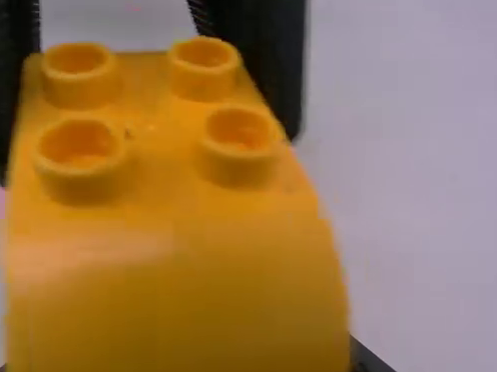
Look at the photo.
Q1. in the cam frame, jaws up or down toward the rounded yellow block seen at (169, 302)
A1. up

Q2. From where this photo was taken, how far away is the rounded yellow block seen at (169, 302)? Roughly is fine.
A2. 4 centimetres

